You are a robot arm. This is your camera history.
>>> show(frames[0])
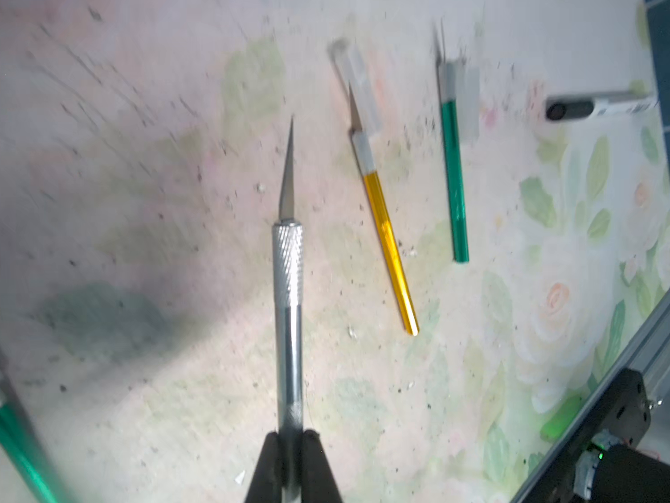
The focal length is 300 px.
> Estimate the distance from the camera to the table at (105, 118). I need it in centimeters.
10.5 centimeters
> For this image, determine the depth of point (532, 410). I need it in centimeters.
26.0 centimeters
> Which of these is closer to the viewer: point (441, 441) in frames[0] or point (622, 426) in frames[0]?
point (441, 441) in frames[0]
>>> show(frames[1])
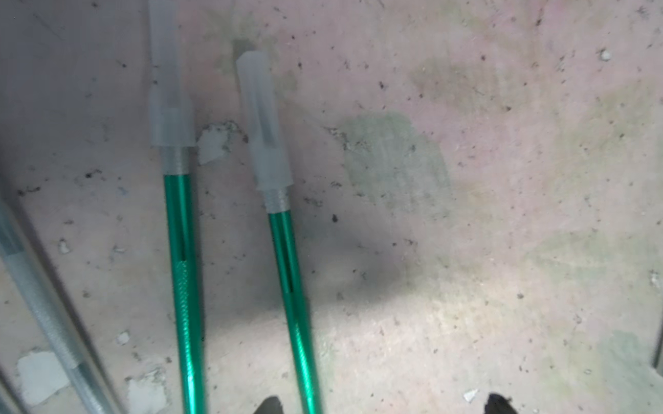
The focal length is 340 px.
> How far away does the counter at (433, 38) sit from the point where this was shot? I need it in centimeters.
11.2 centimeters
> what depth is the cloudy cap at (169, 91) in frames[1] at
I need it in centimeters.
11.1 centimeters
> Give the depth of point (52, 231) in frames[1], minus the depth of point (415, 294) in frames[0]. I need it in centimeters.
-6.6 centimeters
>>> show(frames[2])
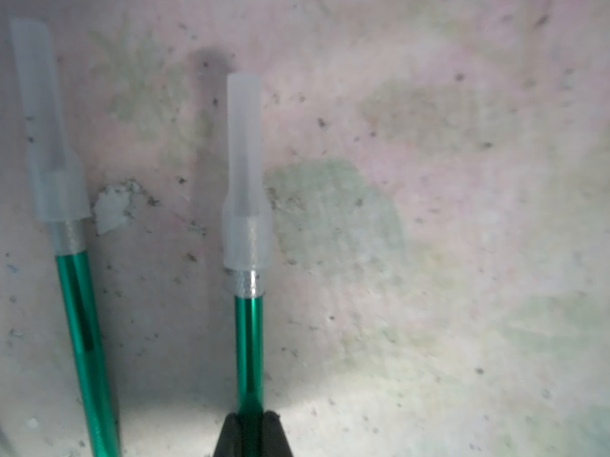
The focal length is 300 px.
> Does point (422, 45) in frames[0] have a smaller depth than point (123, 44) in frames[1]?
no
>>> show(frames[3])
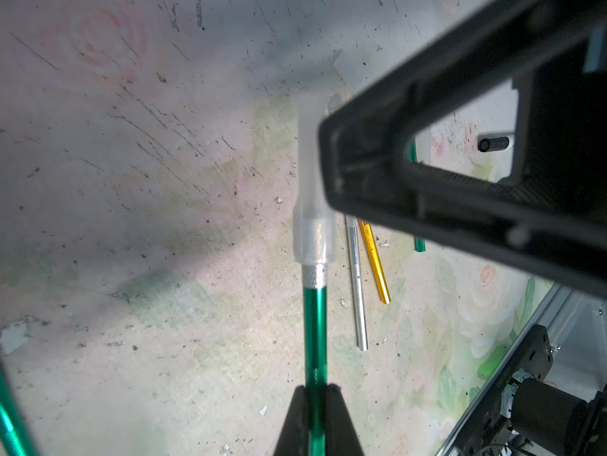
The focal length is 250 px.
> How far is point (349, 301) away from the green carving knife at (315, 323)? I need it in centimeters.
12.4 centimeters
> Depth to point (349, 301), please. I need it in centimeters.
19.7 centimeters
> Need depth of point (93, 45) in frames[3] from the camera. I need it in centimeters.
13.1 centimeters
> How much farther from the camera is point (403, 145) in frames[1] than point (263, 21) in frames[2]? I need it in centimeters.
4.6 centimeters
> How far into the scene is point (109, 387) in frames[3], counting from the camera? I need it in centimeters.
13.3 centimeters
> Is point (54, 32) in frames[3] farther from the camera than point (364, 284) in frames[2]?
yes
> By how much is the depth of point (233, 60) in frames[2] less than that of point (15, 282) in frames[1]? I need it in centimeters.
5.5 centimeters
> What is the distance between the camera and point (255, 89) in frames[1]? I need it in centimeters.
11.0 centimeters
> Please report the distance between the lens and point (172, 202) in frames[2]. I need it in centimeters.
7.6 centimeters
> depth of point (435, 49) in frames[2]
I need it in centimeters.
8.4 centimeters
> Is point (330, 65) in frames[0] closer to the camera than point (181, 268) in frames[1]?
no
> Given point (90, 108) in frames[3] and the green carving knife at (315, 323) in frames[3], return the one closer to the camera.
the green carving knife at (315, 323) in frames[3]
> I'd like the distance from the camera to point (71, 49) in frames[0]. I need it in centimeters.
9.9 centimeters
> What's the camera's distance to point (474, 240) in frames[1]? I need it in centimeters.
12.4 centimeters
